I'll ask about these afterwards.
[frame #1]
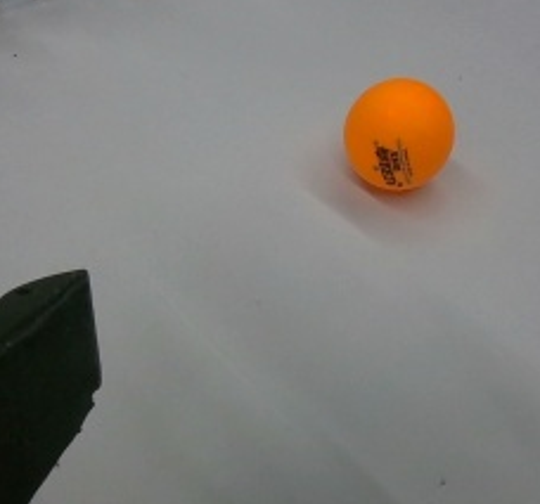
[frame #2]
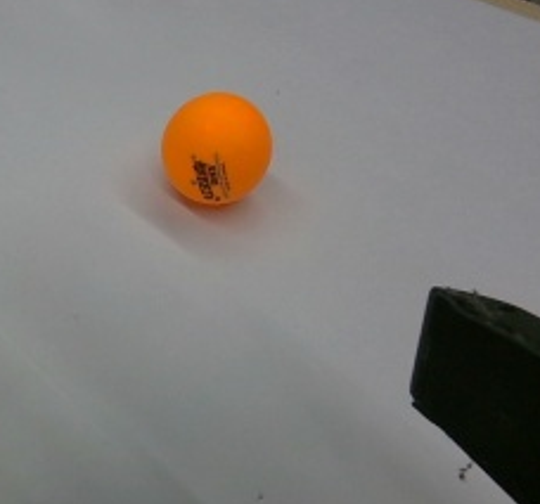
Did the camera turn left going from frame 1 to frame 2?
No

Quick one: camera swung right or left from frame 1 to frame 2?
Right

